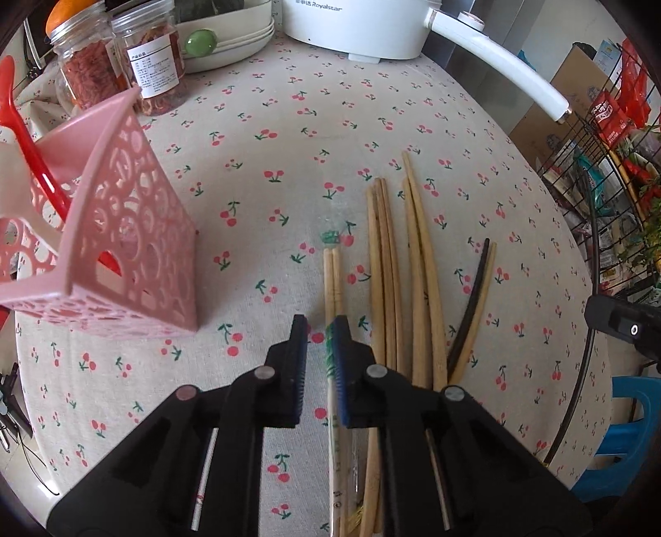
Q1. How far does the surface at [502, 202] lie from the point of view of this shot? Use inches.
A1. Roughly 7.4in.

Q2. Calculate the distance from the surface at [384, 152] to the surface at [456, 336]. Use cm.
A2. Roughly 14.8cm.

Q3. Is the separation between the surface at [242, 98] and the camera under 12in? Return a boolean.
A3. True

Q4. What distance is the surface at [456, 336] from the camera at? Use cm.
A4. Roughly 13.8cm.

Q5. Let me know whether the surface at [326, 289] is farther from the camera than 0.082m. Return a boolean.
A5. True

